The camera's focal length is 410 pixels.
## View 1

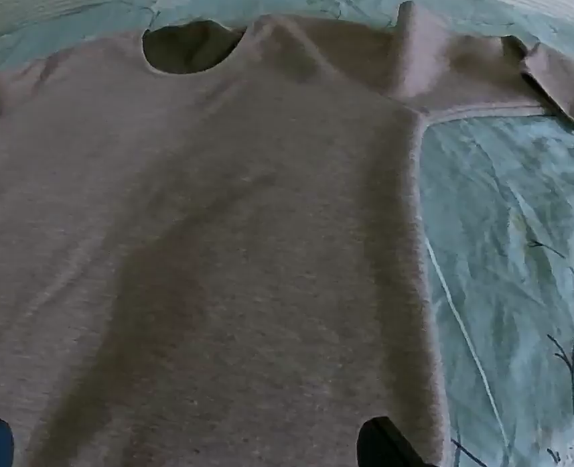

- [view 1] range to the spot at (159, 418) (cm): 16.1
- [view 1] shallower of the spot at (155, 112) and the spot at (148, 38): spot at (155, 112)
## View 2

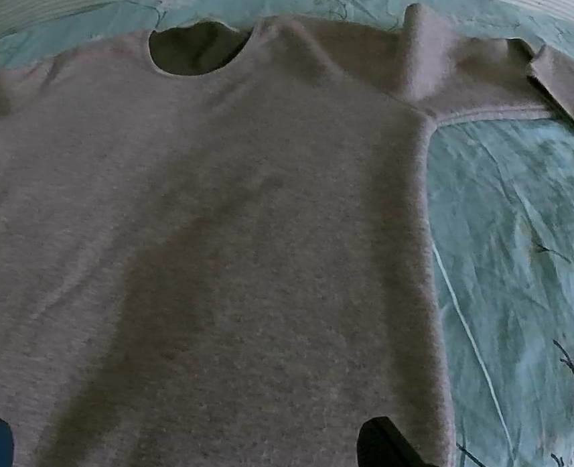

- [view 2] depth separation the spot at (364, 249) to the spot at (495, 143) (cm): 8.4
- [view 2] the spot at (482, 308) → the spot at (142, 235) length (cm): 20.4
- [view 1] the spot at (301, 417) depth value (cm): 16.0
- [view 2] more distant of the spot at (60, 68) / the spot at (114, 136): spot at (60, 68)
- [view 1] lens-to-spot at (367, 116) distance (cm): 32.5
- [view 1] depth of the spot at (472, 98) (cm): 35.7
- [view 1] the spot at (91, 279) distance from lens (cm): 22.1
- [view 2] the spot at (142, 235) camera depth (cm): 25.0
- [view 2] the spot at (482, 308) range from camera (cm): 19.8
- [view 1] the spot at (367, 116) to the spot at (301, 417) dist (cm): 24.4
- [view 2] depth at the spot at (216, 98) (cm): 37.8
